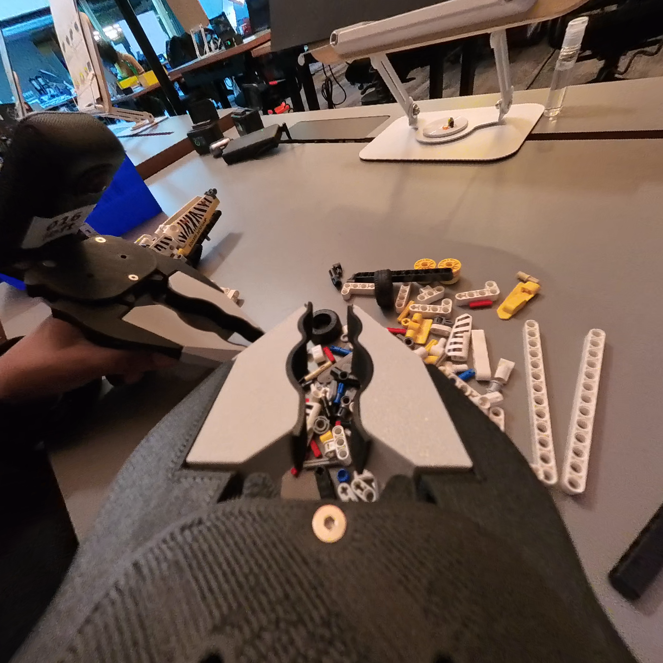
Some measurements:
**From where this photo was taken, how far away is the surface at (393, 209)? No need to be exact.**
Somewhere near 0.33 metres.

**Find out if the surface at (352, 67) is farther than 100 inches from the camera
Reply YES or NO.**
NO

